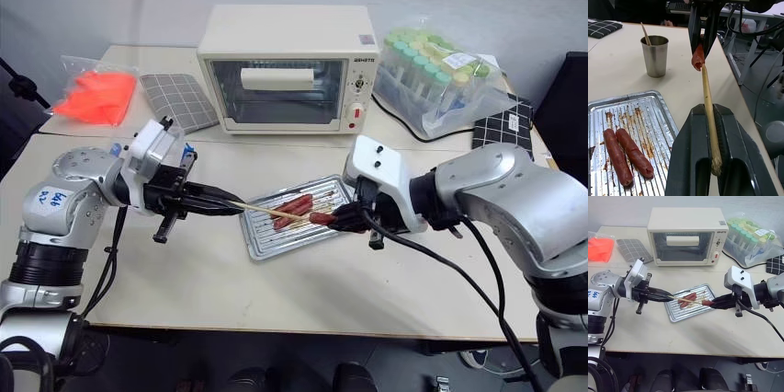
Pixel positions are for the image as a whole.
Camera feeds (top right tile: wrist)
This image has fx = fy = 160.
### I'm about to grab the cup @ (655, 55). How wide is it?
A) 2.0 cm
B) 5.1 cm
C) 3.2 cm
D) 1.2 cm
B)

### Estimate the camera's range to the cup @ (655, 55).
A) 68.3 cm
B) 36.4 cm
B)

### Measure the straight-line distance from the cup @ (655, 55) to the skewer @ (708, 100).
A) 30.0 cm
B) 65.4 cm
A)

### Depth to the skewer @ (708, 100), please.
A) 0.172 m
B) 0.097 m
B)

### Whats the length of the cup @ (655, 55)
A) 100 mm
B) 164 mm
A)

